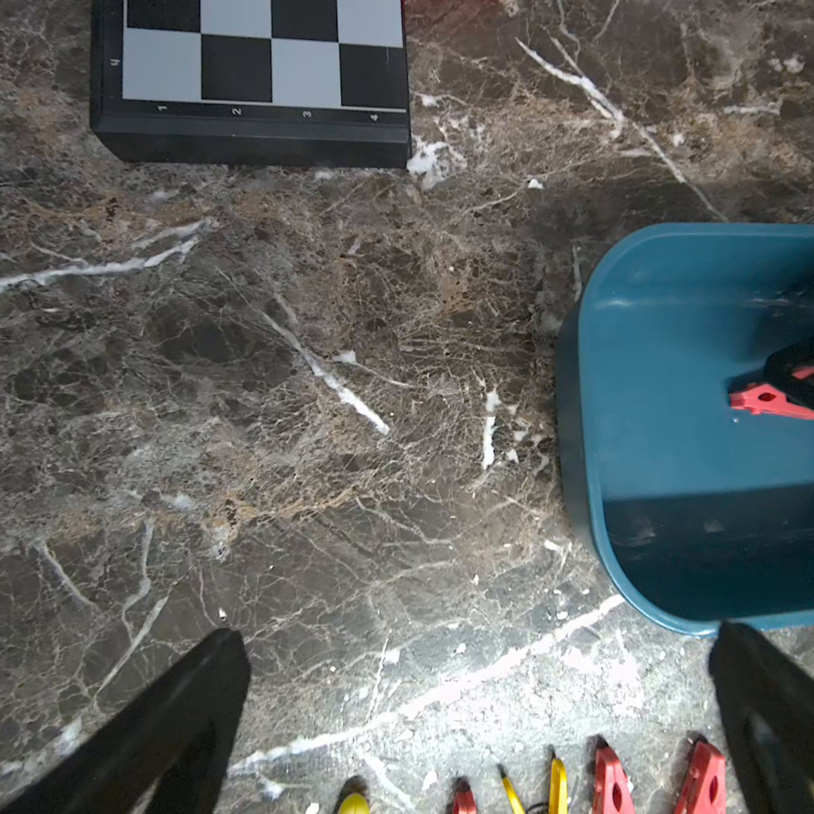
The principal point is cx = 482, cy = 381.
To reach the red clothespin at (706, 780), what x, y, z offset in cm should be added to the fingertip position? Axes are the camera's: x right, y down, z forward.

11.7, 14.0, 14.4

